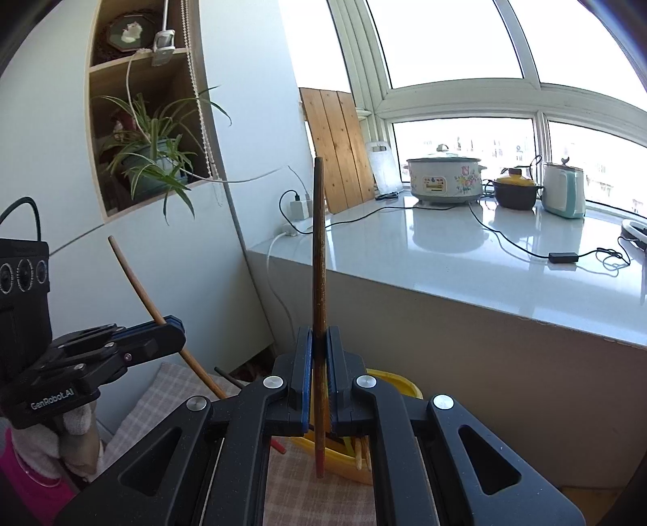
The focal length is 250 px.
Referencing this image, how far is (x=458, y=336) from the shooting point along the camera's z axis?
29.2 centimetres

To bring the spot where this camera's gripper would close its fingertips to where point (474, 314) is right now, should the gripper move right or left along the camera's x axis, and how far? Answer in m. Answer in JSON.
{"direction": "right", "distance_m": 0.195}

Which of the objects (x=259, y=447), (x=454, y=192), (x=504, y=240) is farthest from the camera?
(x=454, y=192)

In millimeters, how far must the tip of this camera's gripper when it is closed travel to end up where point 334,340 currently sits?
24

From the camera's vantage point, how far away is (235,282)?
642 millimetres

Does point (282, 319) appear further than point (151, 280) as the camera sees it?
Yes

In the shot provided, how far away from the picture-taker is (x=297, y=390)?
7.4 cm

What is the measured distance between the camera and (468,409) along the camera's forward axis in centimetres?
31.4

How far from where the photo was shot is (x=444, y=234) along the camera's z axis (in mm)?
486

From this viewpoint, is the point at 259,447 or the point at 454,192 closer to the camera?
the point at 259,447

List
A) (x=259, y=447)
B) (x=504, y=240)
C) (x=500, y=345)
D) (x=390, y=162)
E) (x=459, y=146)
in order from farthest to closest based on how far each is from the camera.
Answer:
(x=390, y=162) → (x=459, y=146) → (x=504, y=240) → (x=500, y=345) → (x=259, y=447)

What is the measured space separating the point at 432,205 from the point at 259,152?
0.54 meters

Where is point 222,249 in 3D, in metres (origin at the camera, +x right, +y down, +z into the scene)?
(-0.243, -0.051, 0.598)

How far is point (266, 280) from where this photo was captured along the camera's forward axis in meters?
0.61

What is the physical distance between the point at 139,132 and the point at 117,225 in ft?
0.68

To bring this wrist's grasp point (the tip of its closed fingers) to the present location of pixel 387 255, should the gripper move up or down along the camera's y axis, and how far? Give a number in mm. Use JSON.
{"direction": "up", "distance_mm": 61}

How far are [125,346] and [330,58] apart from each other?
1168 mm

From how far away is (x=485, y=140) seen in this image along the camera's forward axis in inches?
27.84

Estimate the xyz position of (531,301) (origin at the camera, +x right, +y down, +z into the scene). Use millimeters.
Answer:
(275, 42, 231)

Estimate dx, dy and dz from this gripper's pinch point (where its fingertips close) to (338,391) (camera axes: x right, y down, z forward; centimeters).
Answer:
(0.6, 0.4, -5.4)

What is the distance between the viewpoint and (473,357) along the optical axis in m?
0.28

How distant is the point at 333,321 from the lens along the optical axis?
1.568ft

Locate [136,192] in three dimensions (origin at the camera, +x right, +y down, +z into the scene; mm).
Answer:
(-418, -175, 439)

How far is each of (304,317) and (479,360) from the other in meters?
0.38

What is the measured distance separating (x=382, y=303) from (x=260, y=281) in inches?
14.63

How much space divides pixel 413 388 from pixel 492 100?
0.97 meters

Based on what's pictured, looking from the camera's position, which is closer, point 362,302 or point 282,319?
point 362,302
